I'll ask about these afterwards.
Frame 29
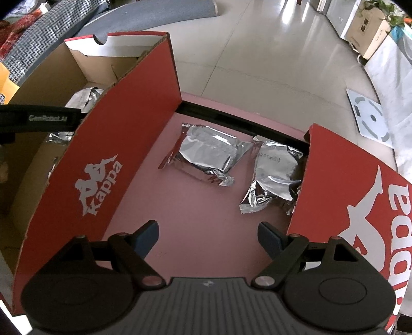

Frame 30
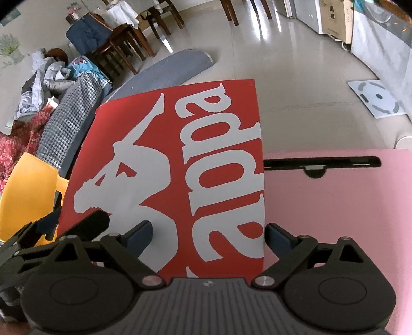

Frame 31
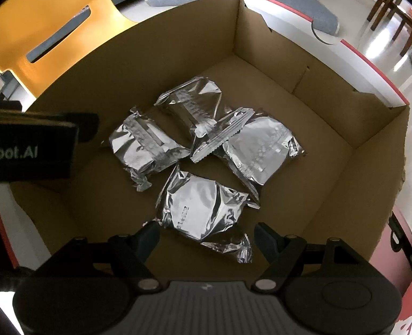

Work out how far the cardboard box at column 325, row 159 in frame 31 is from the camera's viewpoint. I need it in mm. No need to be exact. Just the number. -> 214
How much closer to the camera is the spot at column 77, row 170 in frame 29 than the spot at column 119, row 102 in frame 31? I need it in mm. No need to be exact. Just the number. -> 56
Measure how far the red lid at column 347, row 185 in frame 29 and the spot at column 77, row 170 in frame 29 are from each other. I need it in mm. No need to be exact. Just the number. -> 274
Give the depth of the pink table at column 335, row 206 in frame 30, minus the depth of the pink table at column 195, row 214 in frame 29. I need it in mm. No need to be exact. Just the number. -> 34
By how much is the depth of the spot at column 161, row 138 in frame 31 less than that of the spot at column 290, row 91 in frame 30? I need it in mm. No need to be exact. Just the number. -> 569
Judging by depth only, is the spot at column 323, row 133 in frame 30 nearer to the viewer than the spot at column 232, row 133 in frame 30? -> No
